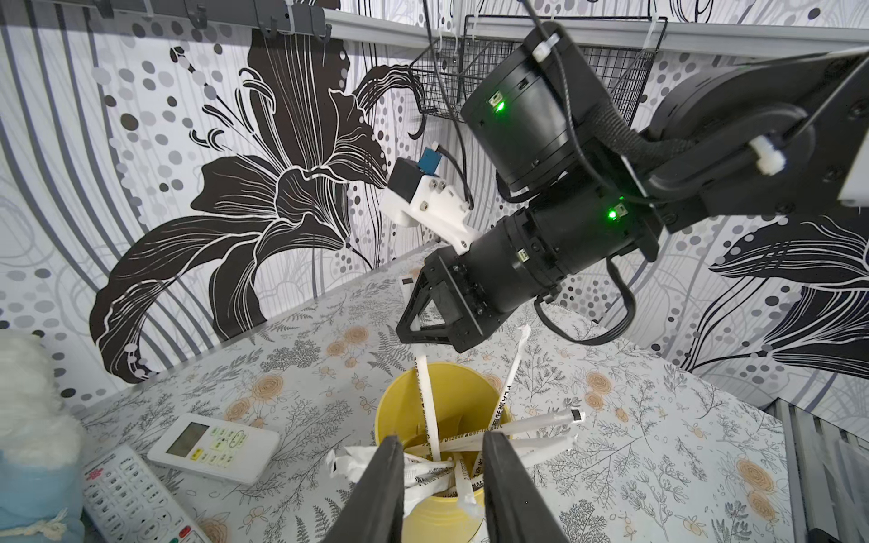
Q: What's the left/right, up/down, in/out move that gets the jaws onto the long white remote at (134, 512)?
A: Left: 0.295m, down: 0.237m, forward: 0.104m.
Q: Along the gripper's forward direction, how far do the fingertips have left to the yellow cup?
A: 0.160m.
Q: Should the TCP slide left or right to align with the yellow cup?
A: Right.
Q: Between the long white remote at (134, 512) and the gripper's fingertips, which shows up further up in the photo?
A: The gripper's fingertips.
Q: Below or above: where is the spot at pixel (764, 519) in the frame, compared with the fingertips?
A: Below.
